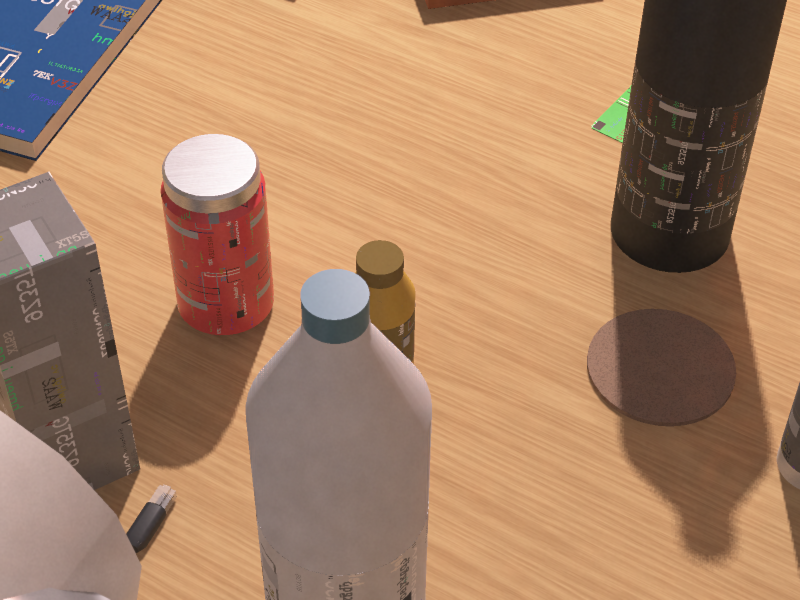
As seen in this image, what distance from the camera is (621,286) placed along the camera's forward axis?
1.10 meters

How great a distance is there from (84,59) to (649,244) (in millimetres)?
476

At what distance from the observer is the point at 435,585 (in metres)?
0.93

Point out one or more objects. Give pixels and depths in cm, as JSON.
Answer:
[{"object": "box", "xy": [60, 335], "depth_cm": 86.5}, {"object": "coaster", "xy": [661, 367], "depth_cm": 104.2}]

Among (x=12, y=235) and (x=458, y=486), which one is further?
(x=458, y=486)

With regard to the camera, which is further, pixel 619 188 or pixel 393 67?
pixel 393 67

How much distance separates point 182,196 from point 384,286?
0.455 feet

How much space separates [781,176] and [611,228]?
148 millimetres

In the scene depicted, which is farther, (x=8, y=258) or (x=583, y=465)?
(x=583, y=465)

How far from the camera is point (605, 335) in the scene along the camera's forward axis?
106.0cm

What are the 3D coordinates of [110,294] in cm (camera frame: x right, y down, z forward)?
(-20.4, -0.4, 108.8)

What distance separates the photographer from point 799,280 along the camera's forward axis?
1.10m

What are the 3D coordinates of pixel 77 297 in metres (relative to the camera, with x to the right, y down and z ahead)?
(-0.178, -0.001, 0.853)

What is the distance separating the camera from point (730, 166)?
3.405 ft

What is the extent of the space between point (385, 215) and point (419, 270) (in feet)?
0.20

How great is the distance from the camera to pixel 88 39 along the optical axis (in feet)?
4.10

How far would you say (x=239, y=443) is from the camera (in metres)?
1.00

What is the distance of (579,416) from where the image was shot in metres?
1.02
